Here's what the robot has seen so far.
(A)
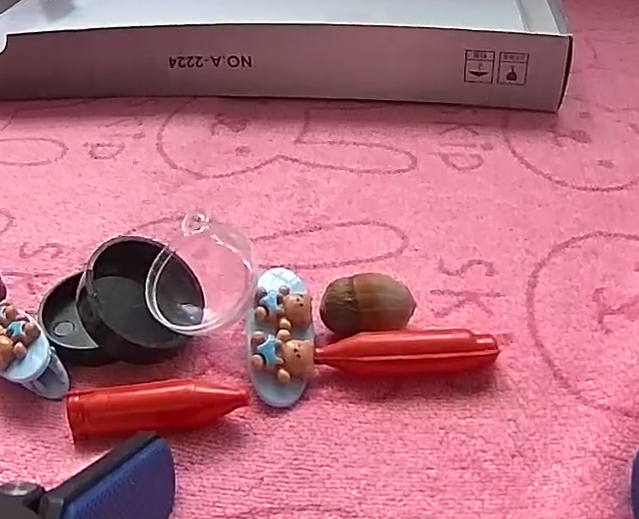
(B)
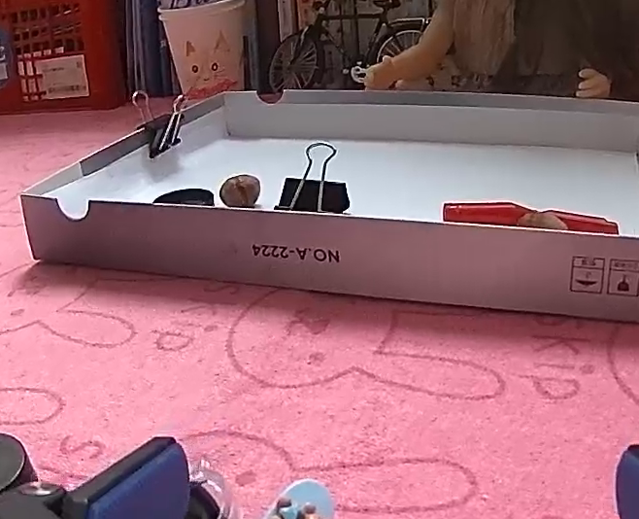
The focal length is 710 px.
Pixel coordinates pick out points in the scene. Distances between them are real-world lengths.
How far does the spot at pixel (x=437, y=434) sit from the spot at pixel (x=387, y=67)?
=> 34.6 cm
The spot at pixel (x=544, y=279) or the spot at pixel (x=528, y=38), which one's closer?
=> The spot at pixel (x=544, y=279)
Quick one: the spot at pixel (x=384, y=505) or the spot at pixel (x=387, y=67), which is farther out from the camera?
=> The spot at pixel (x=387, y=67)
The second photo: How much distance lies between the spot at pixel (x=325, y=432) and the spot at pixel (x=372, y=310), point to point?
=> 7.4 cm
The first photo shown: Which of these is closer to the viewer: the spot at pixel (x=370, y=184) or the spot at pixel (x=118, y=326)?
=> The spot at pixel (x=118, y=326)
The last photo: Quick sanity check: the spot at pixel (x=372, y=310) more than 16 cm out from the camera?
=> Yes
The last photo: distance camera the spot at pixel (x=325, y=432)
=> 21.8 cm
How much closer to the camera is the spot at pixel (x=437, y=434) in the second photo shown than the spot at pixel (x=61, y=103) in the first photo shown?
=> 11.0 cm
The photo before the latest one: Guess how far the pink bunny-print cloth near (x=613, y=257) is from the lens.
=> 21.5 cm
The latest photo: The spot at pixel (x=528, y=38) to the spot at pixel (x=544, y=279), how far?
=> 27.5 cm
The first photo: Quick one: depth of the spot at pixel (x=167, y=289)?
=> 18.9 cm
